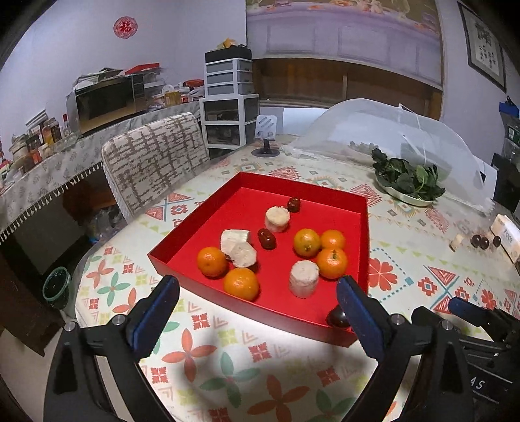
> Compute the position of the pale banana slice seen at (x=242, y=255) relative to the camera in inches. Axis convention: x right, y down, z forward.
-0.6, 1.4, 8.0
